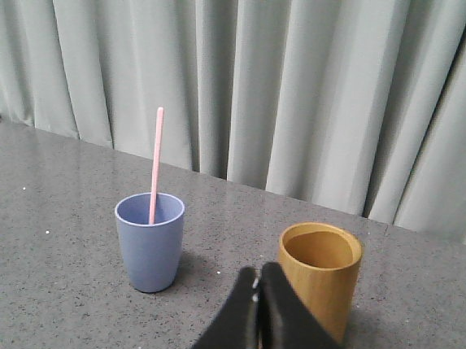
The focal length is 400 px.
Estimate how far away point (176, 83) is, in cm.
76.2
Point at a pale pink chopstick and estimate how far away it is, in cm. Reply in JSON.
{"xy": [159, 110], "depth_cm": 49.0}
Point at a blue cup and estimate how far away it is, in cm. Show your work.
Pixel: (150, 247)
Endpoints: (119, 242), (180, 242)
Span in pixels = 180 - 119 = 61 px
True span ≈ 6.8 cm
Distance = focal length · true span / span in pixels = 400 · 6.8 / 61 = 44.6 cm
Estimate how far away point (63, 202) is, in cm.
66.2
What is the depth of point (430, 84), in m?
0.588
